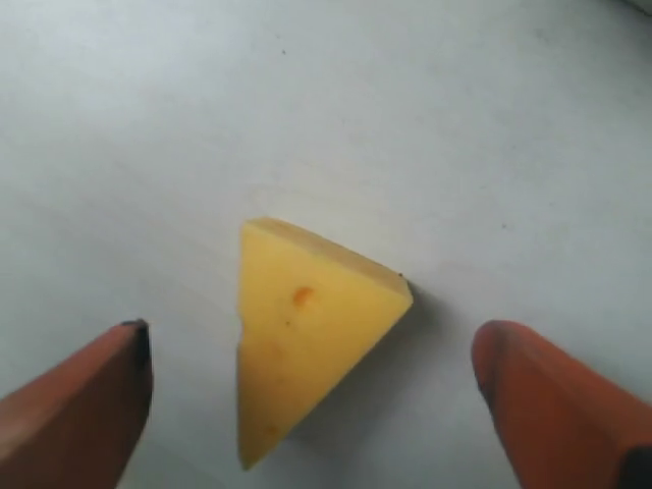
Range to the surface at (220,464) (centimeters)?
About 18.3 centimeters.
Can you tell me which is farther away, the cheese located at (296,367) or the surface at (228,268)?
The surface at (228,268) is the farther one.
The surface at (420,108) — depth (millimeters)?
I'd say 162 millimeters.
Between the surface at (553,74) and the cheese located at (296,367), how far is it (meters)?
Around 0.117 meters.
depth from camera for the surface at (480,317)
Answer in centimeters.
Maybe 16.6 centimeters.
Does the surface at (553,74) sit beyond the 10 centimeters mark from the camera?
Yes.
